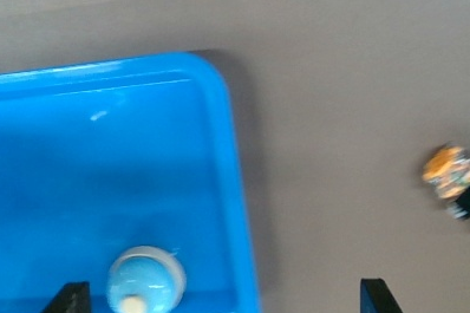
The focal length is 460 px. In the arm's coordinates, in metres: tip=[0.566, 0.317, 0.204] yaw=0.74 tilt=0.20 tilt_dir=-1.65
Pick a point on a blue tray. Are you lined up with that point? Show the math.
Blue tray: at (91, 161)
Going straight down, the gripper lands at: (276, 133)
Offset right in the picture ≈ -0.156 m
Offset up in the picture ≈ -0.027 m
Picture right, in the arm's axes = (cos(yaw), sin(yaw)) = (cos(0.74), sin(0.74)) = (0.738, 0.674)
Picture up, in the arm's axes = (-sin(yaw), cos(yaw)) = (-0.674, 0.738)
Move = offset right × picture right + offset up × picture up = -0.156 × (0.738, 0.674) + (-0.027) × (-0.674, 0.738) = (-0.097, -0.125) m
New position = tip + move = (0.566, 0.317) + (-0.097, -0.125) = (0.469, 0.192) m
Distance to move = √((-0.097)² + (-0.125)²) = 0.158 m
Lined up (within 0.02 m)? 0.158 ≥ 0.02, so no
